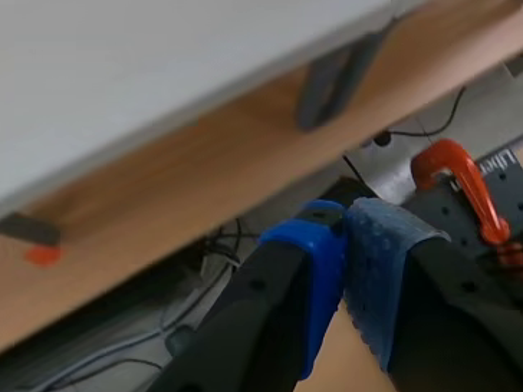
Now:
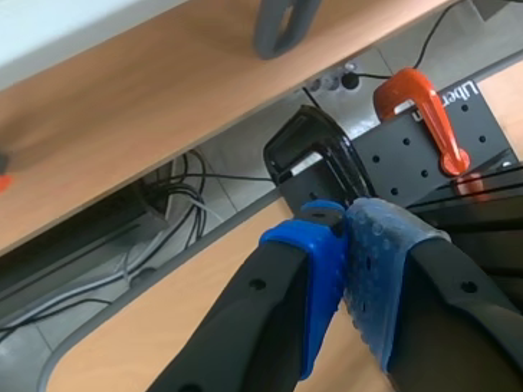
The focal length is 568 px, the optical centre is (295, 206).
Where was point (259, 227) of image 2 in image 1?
hidden
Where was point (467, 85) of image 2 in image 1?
[504, 154]
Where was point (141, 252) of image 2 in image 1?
[176, 309]
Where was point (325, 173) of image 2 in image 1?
hidden
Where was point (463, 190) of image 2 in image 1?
[504, 261]
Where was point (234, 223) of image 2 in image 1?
hidden
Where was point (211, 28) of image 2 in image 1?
[254, 103]
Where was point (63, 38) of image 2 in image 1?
[128, 135]
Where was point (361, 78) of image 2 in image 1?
[393, 135]
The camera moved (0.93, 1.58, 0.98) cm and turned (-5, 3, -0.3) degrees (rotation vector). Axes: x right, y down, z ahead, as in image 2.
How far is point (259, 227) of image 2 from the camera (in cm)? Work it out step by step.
Same point in image 1: hidden, so can't triangulate
Estimated depth ≈ 44.7 cm
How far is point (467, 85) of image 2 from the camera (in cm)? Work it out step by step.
Same point in image 1: (504, 154)
Lens distortion: small
Without the rotation = (504, 154) rotated by (5, -3, 0.3) degrees = (473, 106)
Parallax in y = 106 − 85 = 21 px
Pixels from centre = 106 − 206 = -100 px
Depth = (focal length × move down − pixels from centre × move ahead) / parallax = (568 × 1.58 − (-100) × 0.98) / 21 = (897.44 − (-98)) / 21 = 995.44 / 21 = 47.4 cm
